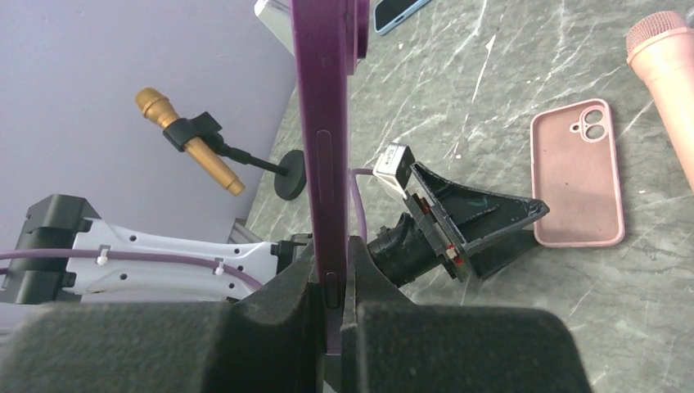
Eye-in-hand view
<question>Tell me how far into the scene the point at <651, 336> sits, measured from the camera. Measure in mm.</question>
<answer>The distance from the camera to the point at <651, 336> is 293 millimetres.</answer>
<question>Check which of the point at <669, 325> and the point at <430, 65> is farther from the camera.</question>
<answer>Of the point at <669, 325> and the point at <430, 65>, the one with the larger depth is the point at <430, 65>.</answer>
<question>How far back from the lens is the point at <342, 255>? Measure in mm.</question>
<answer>The range from the camera to the point at <342, 255> is 92 millimetres.</answer>
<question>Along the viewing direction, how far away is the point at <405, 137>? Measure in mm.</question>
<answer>The point at <405, 137> lies at roughly 554 millimetres from the camera.</answer>
